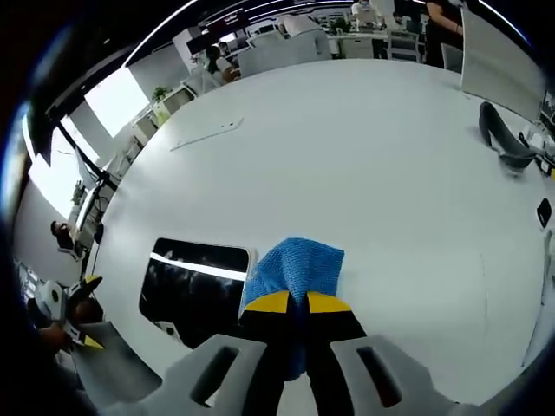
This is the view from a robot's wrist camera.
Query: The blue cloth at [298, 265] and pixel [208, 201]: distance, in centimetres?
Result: They're about 25.1cm apart.
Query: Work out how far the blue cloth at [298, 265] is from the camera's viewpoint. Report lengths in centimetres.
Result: Somewhere near 10.6cm.
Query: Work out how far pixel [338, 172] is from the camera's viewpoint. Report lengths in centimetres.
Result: Around 25.9cm.
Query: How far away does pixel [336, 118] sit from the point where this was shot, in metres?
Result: 0.339m or so.
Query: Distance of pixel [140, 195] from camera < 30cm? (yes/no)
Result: No.
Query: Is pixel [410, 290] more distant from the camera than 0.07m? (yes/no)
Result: Yes.
